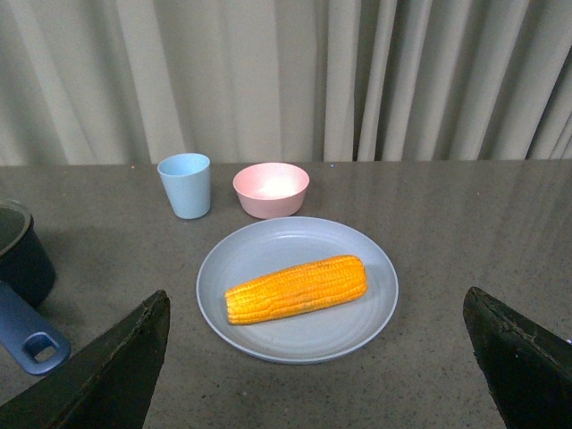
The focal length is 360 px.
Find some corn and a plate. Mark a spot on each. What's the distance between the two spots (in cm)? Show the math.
Corn: pixel (324, 283), depth ≈ 37.1 cm
Plate: pixel (266, 246), depth ≈ 47.8 cm
Gap in the image plane ≈ 7.3 cm
Depth gap = 47.8 - 37.1 = 10.7 cm
Straight-line distance = sqrt(gap in the image plane^2 + depth gap^2) = sqrt(7.3^2 + 10.7^2) = 13.0 cm
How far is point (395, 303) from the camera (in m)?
0.364
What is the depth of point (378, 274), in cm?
41.7
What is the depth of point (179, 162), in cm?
55.0
